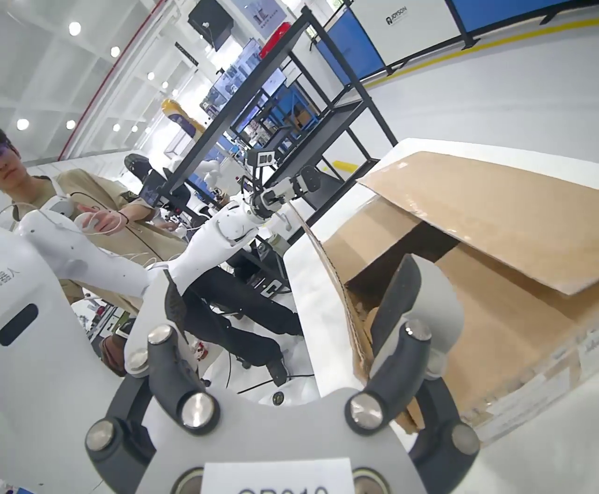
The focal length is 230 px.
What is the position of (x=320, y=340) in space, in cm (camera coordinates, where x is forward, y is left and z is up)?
(50.0, -5.6, -20.2)

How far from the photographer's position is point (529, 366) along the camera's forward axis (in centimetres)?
14.2

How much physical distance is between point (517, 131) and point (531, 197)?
1.49 metres

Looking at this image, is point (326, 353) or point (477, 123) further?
point (477, 123)

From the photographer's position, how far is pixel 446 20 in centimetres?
194.9

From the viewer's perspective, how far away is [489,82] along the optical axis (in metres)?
1.51

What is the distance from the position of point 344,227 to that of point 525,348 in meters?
0.29

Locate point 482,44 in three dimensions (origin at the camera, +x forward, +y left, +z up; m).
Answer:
(1.862, -1.750, 1.919)

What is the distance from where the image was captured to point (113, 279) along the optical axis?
22.08 inches

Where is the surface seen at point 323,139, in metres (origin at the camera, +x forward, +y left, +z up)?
(0.919, -0.119, 0.447)

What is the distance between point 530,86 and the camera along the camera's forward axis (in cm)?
121.6

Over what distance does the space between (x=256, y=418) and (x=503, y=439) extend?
0.33 m

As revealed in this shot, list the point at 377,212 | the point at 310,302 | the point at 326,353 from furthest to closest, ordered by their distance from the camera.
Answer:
the point at 310,302 → the point at 326,353 → the point at 377,212

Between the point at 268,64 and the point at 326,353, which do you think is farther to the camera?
the point at 268,64

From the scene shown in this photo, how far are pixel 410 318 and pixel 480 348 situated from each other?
5.90 inches

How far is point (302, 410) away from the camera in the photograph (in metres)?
0.06

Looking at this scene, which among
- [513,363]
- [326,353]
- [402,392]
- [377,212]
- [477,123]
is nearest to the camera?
[402,392]

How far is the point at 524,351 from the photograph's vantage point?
14.8cm

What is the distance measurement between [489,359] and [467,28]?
10.215ft

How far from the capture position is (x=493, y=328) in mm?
168

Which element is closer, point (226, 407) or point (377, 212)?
point (226, 407)

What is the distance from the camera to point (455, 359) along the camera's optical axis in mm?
174

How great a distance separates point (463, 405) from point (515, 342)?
59mm
